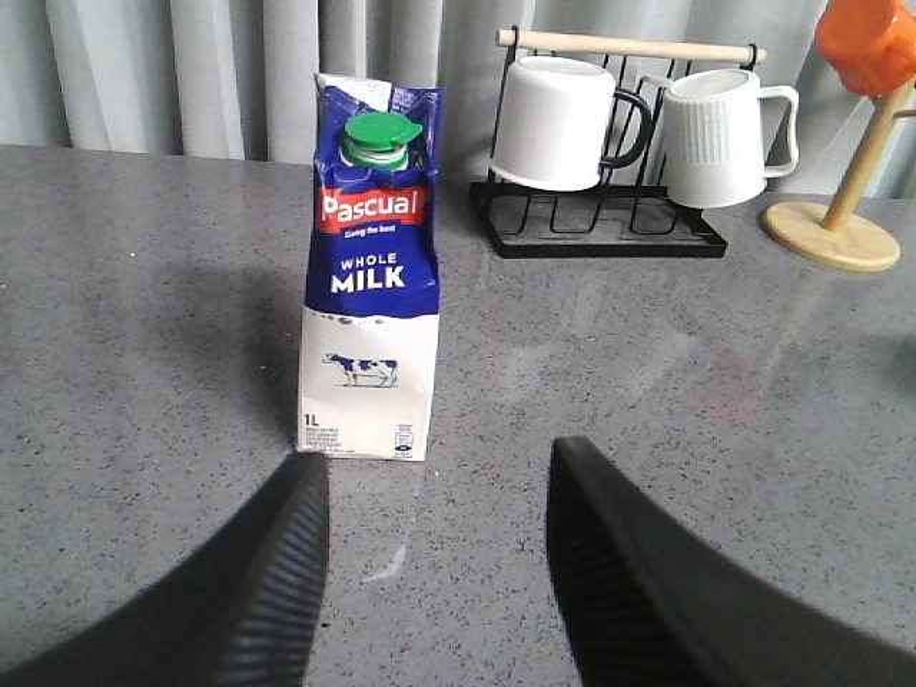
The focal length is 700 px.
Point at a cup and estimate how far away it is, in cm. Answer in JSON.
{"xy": [558, 99], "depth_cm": 53.7}
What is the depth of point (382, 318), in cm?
34.4
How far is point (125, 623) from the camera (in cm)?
7.1
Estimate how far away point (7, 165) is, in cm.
65.2
